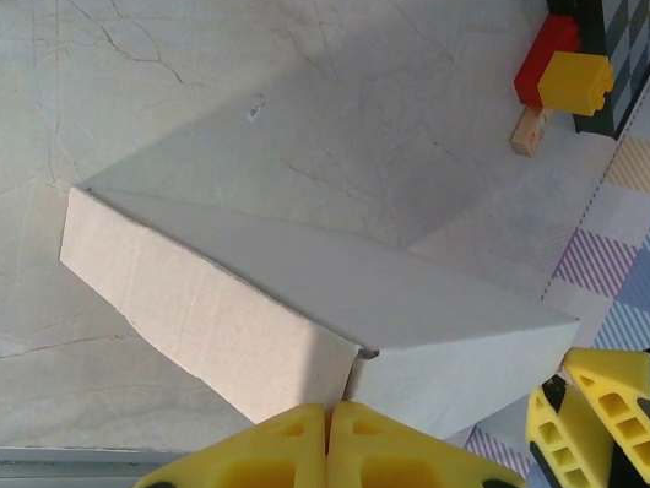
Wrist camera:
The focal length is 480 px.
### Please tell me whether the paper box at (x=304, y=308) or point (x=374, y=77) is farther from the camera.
point (x=374, y=77)

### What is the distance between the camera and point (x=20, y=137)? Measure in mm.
148

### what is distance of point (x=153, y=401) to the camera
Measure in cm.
22.6

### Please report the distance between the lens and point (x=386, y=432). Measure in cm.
7.6

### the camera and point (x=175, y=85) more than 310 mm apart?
no

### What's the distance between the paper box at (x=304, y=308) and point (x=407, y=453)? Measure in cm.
4.1

